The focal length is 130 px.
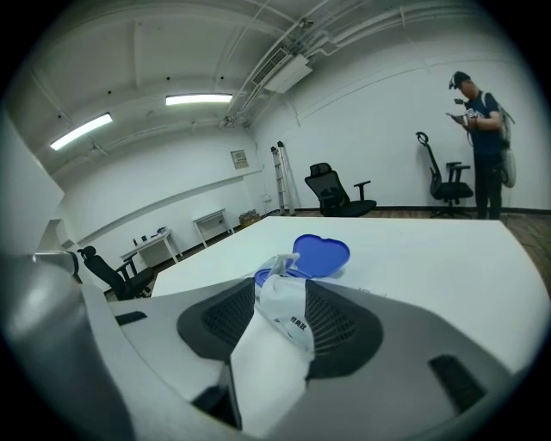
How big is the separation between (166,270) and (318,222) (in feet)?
1.986

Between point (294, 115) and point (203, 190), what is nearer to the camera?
point (294, 115)

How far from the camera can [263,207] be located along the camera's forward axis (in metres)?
4.035

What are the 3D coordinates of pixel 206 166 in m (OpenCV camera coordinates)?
(-1.817, -1.325, 2.946)

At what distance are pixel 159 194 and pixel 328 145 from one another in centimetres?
374.0

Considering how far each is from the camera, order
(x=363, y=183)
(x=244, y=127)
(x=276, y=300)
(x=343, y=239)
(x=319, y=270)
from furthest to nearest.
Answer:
1. (x=244, y=127)
2. (x=363, y=183)
3. (x=343, y=239)
4. (x=319, y=270)
5. (x=276, y=300)

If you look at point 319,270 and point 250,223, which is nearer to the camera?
point 319,270

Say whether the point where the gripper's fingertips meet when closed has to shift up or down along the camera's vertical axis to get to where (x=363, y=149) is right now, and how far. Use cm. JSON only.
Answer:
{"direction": "up", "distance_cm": 119.9}

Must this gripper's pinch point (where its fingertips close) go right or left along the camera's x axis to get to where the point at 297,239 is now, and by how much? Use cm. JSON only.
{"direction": "right", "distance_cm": 4.8}

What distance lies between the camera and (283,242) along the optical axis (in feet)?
1.227

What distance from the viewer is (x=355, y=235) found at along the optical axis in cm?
28.2

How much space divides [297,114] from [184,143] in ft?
9.041

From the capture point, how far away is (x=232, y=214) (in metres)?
3.499

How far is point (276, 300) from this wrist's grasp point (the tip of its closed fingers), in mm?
49

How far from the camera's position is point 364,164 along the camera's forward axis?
1.870 metres

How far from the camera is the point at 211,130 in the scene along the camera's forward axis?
9.546ft

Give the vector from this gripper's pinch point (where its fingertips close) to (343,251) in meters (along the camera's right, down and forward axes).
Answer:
(0.114, 0.000, 0.089)

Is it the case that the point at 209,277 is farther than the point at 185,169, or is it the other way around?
the point at 185,169

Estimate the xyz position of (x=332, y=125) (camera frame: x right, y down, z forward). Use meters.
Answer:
(1.002, -1.698, 1.965)

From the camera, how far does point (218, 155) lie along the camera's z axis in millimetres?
3103

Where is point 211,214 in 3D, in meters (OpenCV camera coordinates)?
(-1.492, -0.105, 2.747)

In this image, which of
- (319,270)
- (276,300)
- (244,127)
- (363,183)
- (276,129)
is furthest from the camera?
(244,127)

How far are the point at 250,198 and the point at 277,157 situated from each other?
1.415m

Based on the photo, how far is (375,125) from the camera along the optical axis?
4.793ft

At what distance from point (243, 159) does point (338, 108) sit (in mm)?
2747

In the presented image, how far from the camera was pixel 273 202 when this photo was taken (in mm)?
4054

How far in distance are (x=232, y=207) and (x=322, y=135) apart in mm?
2790
